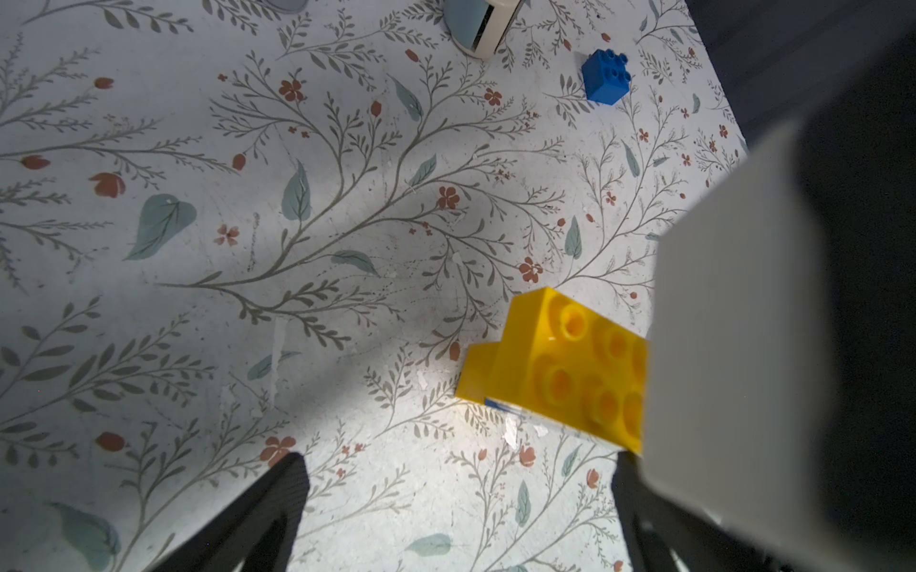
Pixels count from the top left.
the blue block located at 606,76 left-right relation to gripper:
right
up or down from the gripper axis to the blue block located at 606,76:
up
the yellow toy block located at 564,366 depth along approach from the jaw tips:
5 millimeters
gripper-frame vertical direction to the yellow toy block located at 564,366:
up
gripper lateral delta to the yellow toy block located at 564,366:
right by 28 millimeters
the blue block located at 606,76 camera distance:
272 millimeters
